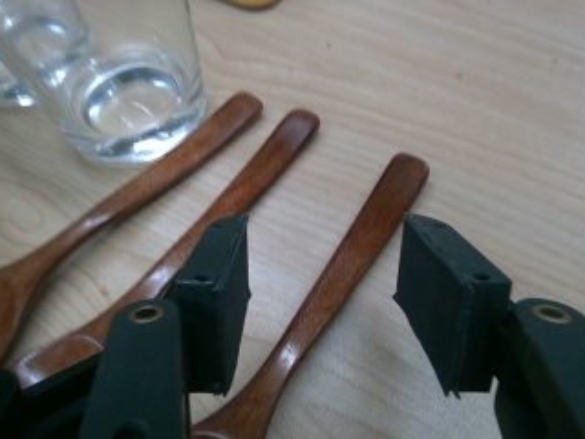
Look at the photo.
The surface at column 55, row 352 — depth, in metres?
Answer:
Estimated at 0.116 m.
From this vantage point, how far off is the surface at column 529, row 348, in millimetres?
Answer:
60 mm from the camera.
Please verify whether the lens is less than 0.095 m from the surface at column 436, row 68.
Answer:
no
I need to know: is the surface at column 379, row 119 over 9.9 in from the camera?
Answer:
no
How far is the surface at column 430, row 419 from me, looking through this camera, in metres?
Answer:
I'd say 0.114 m.
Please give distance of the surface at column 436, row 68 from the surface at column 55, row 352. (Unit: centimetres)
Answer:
Straight line: 19.7 cm.
